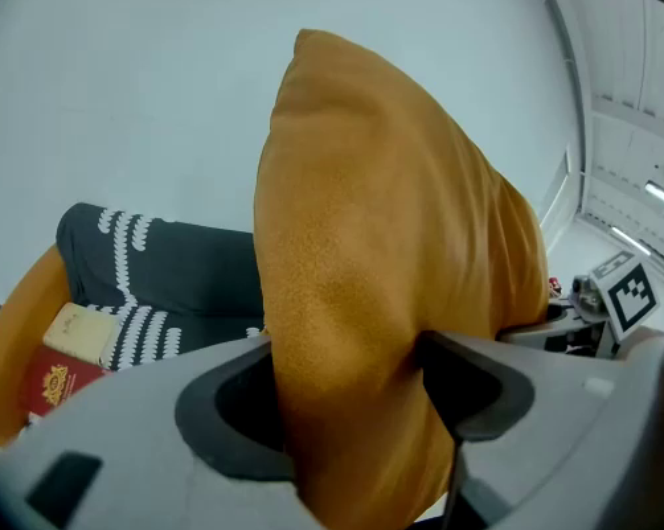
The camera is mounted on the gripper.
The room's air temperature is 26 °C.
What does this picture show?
A gripper holds up a mustard-orange pillow in front of a pale wall, with a dark, white-patterned cloth draped over a seat and two small booklets on the left.

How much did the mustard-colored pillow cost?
The photo doesn't show what the pillow cost, so I can't tell.

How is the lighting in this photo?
Fairly even, with a cool tint

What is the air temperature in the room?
26 °C

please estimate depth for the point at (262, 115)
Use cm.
48.0

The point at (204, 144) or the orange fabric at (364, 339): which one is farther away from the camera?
point at (204, 144)

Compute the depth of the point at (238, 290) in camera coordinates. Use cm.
67.7

